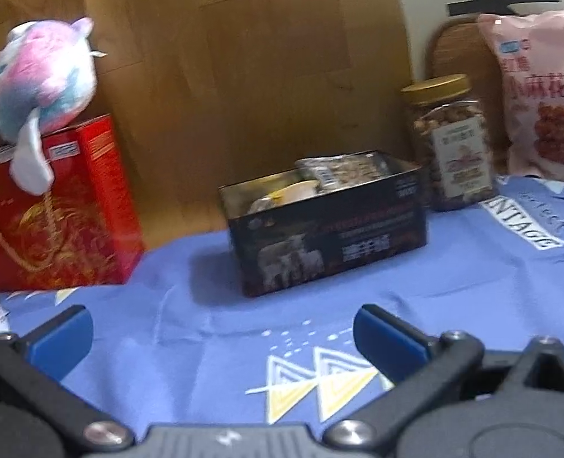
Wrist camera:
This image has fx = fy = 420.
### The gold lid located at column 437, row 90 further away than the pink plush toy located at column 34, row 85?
Yes.

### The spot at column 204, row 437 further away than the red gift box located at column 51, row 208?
No.

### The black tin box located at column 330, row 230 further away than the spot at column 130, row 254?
No.

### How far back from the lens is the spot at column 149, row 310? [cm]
Approximately 38.6 centimeters.

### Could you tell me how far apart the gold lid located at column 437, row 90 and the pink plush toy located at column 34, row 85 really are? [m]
Approximately 0.455 meters.

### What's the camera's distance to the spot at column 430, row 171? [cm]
Approximately 47.0 centimeters.

